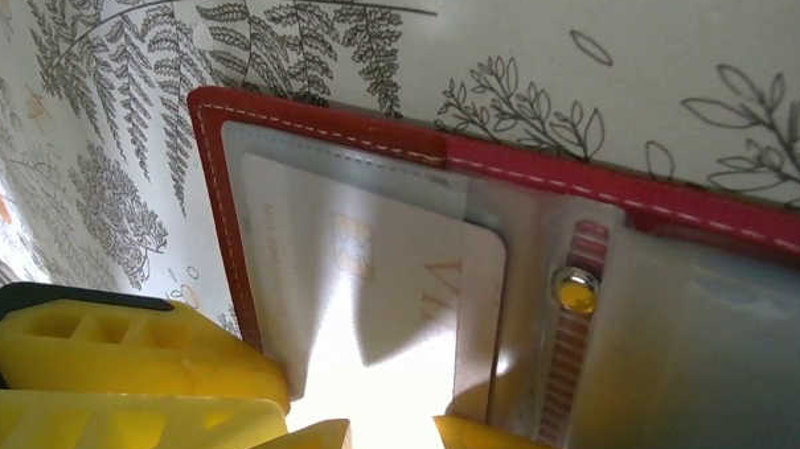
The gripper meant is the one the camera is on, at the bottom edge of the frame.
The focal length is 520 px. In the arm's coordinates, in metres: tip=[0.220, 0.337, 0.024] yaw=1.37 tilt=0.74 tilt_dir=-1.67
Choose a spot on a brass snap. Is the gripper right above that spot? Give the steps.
Brass snap: at (570, 288)
Where the gripper would land: (416, 419)
Gap right in the picture ≈ 0.024 m
Gap up in the picture ≈ 0.039 m
Picture right, in the arm's axes = (cos(yaw), sin(yaw)) = (cos(1.37), sin(1.37)) = (0.199, 0.980)
Picture up, in the arm's axes = (-sin(yaw), cos(yaw)) = (-0.980, 0.199)
Move = gap right × picture right + gap up × picture up = 0.024 × (0.199, 0.980) + 0.039 × (-0.980, 0.199) = (-0.033, 0.031) m
Goal = tip + move = (0.220, 0.337) + (-0.033, 0.031) = (0.187, 0.368) m
Distance to move = √((-0.033)² + 0.031²) = 0.045 m
Lined up (within 0.02 m)? 0.045 ≥ 0.02, so no
